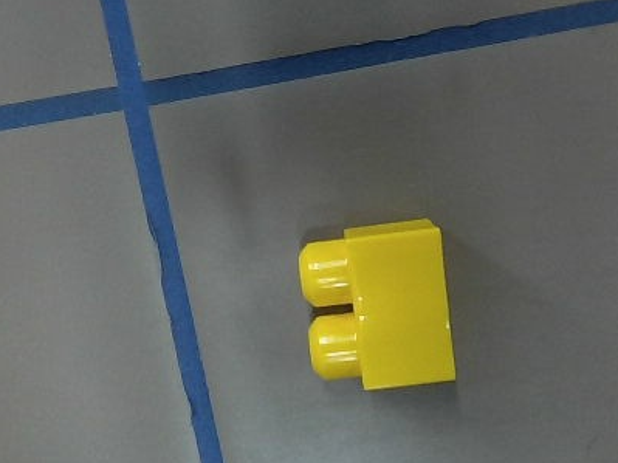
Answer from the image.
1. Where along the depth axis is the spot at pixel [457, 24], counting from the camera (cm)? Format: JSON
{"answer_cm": 29.5}
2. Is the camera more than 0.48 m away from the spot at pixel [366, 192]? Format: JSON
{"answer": false}
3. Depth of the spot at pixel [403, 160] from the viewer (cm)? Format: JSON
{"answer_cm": 30.3}
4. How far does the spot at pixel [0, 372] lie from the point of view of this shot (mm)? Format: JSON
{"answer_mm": 319}
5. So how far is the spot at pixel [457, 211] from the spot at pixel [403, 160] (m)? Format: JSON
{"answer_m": 0.032}
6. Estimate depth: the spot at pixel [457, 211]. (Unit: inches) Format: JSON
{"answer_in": 12.0}
